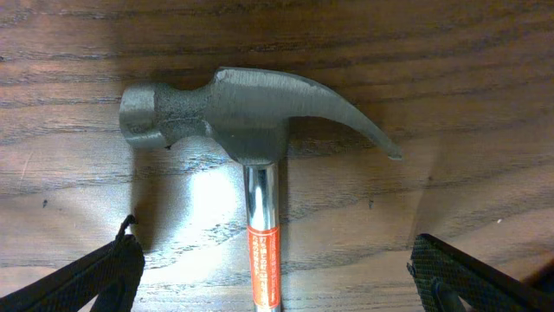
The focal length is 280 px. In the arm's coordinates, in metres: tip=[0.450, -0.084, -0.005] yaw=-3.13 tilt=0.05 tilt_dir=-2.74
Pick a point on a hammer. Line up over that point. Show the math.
Hammer: at (237, 111)
Spot straight below the gripper: (273, 258)
Offset right in the picture: about -0.008 m
Offset up in the picture: about 0.053 m
Picture right, in the arm's axes = (cos(yaw), sin(yaw)) = (cos(-3.13), sin(-3.13)) = (-1.000, -0.012)
Picture up, in the arm's axes = (-sin(yaw), cos(yaw)) = (0.012, -1.000)
Move = offset right * picture right + offset up * picture up = -0.008 * (-1.000, -0.012) + 0.053 * (0.012, -1.000) = (0.009, -0.053) m
Target = tip + move = (0.450, -0.084) + (0.009, -0.053) = (0.459, -0.137) m
Distance to move = sqrt(0.009^2 + (-0.053)^2) = 0.054 m
Lined up already (within 0.02 m)? 0.054 >= 0.02, so no
